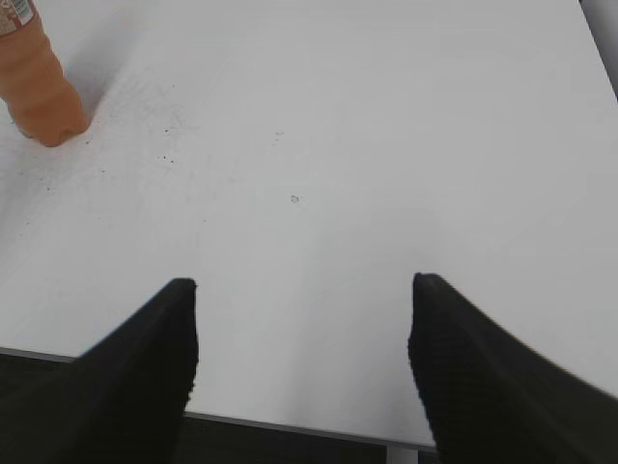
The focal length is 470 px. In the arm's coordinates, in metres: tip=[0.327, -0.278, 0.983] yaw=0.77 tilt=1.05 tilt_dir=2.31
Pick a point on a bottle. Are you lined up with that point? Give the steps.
Bottle: at (43, 103)
Spot straight below the gripper: (288, 459)
Offset right in the image ≈ -0.217 m
Offset up in the image ≈ 0.282 m
Image right, in the arm's axes = (cos(yaw), sin(yaw)) = (cos(0.77), sin(0.77)) = (0.718, 0.696)
Image up, in the arm's axes = (-sin(yaw), cos(yaw)) = (-0.696, 0.718)
Move = offset right · image right + offset up · image up = -0.217 · (0.718, 0.696) + 0.282 · (-0.696, 0.718) = (-0.352, 0.051) m
Target = tip + move = (0.327, -0.278) + (-0.352, 0.051) = (-0.025, -0.227) m
Distance to move = √((-0.352)² + 0.051²) = 0.356 m
Lined up (within 0.02 m)? 0.356 ≥ 0.02, so no
